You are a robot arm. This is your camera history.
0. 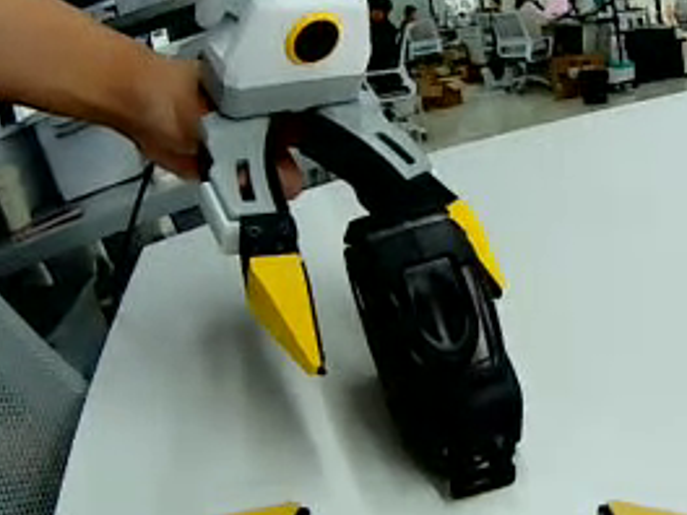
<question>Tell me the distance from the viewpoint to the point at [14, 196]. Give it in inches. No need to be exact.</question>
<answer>45 inches.</answer>
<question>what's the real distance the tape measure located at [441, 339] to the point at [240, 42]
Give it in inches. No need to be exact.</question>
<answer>6 inches.</answer>
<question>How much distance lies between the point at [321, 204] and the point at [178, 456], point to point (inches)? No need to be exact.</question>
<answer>14 inches.</answer>
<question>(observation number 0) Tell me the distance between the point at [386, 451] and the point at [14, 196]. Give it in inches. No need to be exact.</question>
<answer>49 inches.</answer>
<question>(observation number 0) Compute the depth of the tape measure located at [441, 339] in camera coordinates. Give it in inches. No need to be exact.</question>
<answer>7 inches.</answer>
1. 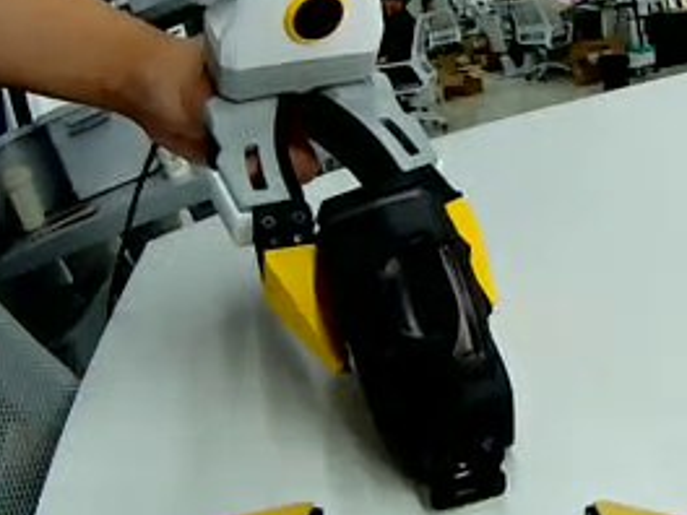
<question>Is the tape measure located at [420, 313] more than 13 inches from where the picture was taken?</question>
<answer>No.</answer>
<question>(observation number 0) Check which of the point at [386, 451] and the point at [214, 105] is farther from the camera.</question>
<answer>The point at [214, 105].</answer>
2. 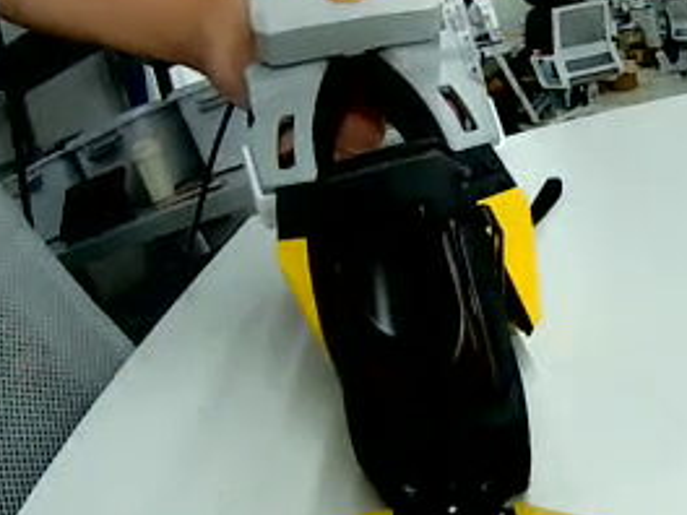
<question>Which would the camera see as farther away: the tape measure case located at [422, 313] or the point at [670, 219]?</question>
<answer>The point at [670, 219].</answer>
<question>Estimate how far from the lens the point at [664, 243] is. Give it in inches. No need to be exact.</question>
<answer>9 inches.</answer>
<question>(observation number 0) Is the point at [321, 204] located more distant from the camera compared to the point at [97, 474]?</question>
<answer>Yes.</answer>
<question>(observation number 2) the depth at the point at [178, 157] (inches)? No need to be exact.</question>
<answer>54 inches.</answer>
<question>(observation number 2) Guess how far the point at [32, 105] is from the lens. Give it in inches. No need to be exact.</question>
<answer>70 inches.</answer>
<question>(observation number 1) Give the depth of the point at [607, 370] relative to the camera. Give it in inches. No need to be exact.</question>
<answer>7 inches.</answer>
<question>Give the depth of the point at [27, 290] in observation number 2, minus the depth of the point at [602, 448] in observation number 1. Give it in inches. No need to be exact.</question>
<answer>6 inches.</answer>
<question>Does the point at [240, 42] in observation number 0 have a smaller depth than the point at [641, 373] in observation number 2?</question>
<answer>No.</answer>
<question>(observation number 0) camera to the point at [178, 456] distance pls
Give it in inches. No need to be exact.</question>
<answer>9 inches.</answer>
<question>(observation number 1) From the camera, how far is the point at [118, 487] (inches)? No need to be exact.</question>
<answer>8 inches.</answer>
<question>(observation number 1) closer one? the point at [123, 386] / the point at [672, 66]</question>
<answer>The point at [123, 386].</answer>
